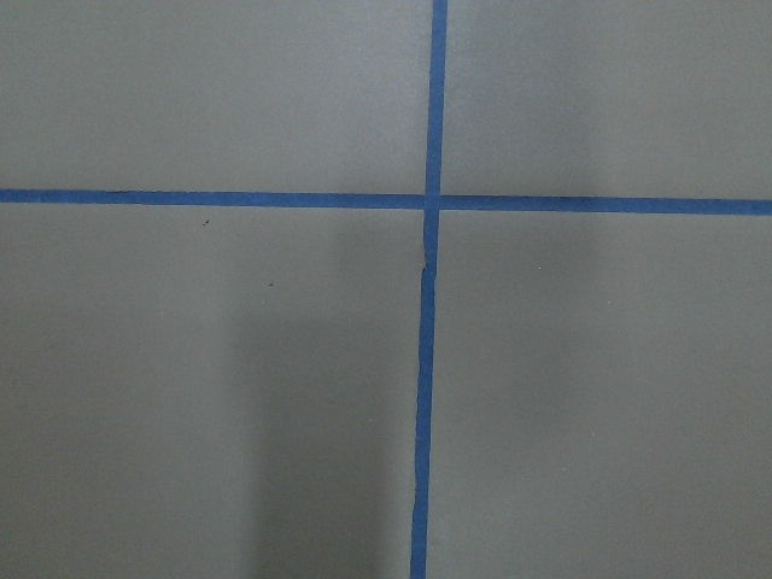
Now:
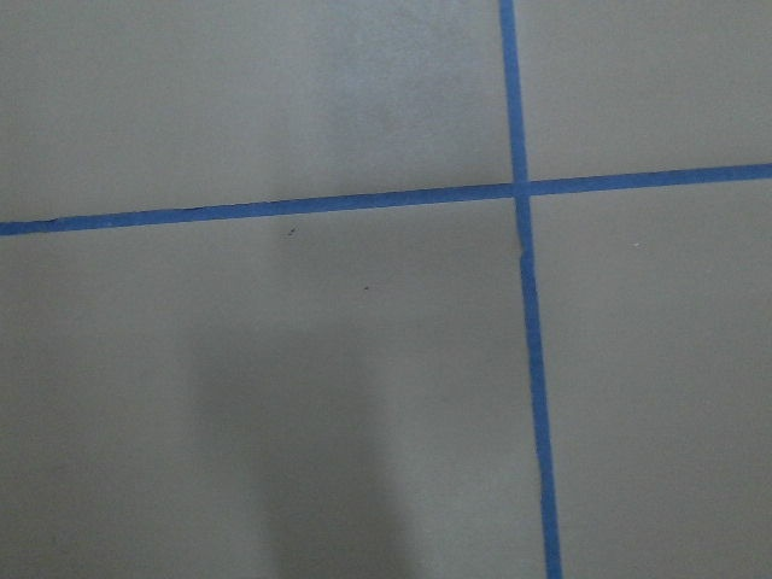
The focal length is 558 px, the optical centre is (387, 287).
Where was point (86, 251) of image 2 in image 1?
[17, 220]
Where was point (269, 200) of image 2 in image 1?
[189, 189]
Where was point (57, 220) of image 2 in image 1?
out of view
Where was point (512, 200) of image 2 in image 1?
[421, 212]
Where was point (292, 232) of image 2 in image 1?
[207, 222]
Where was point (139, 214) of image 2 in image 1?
[69, 190]
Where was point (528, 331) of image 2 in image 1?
[421, 343]
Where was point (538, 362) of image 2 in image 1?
[427, 375]
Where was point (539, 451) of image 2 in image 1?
[418, 463]
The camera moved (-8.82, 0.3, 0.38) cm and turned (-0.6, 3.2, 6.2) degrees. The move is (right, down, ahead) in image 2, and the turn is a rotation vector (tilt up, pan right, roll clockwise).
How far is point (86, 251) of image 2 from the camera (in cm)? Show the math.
Match in image 1: (17, 220)
Lens distortion: small
Without the rotation = (17, 220) rotated by (0.6, -3.2, -6.2) degrees = (-36, 255)
Parallax in x = -36 - 86 = -122 px
Pixels from centre = -36 - 387 = -423 px
Depth = (focal length * move right - pixels from centre * move ahead) / parallax = (558 * (-8.82) - (-423) * 0.38) / (-122) = (-4921.56 - (-160.74)) / (-122) = -4760.82 / (-122) = 39.0 cm
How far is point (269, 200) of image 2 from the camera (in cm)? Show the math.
Match in image 1: (189, 189)
Lens distortion: small
Without the rotation = (189, 189) rotated by (0.6, -3.2, -6.2) degrees = (143, 205)
Parallax in x = 143 - 269 = -126 px
Pixels from centre = 143 - 387 = -244 px
Depth = (focal length * move right - pixels from centre * move ahead) / parallax = (558 * (-8.82) - (-244) * 0.38) / (-126) = (-4921.56 - (-92.72)) / (-126) = -4828.84 / (-126) = 38.3 cm
